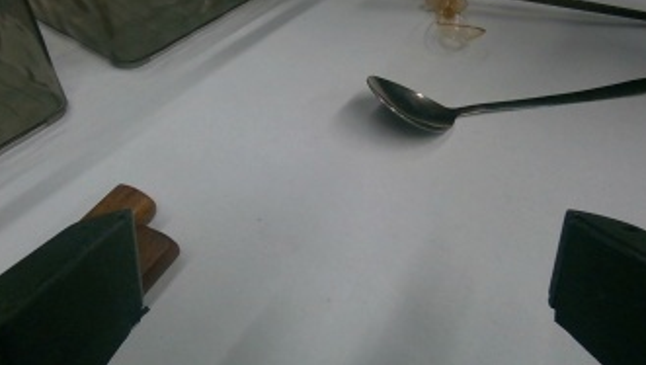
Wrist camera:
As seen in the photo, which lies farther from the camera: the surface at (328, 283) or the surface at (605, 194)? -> The surface at (605, 194)
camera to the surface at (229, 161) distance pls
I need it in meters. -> 0.176m
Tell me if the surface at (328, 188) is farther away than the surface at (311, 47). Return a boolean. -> False
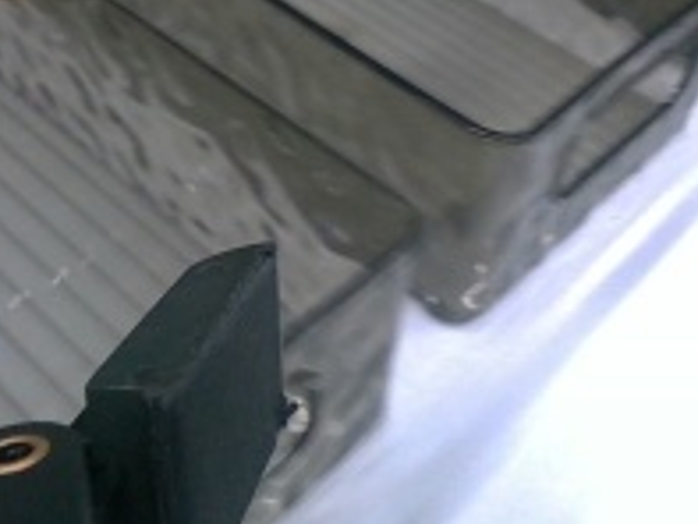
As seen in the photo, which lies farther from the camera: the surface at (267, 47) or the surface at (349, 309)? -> The surface at (267, 47)
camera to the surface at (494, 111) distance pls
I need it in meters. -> 0.301m
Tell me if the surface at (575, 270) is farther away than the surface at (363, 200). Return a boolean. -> True
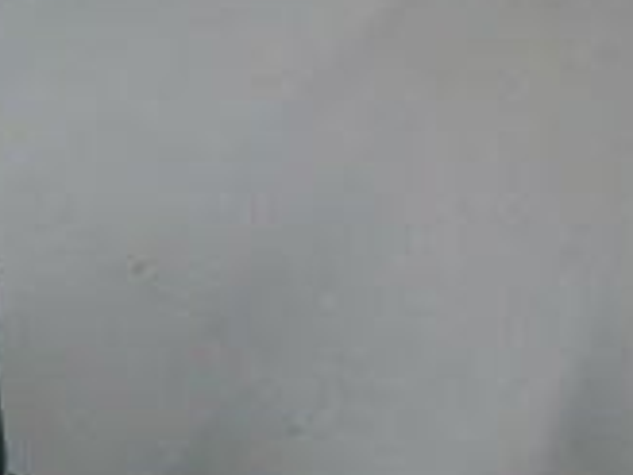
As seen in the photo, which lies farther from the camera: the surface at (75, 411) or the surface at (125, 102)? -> The surface at (125, 102)
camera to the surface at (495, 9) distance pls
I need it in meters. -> 0.199m
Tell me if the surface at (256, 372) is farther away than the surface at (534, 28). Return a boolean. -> False
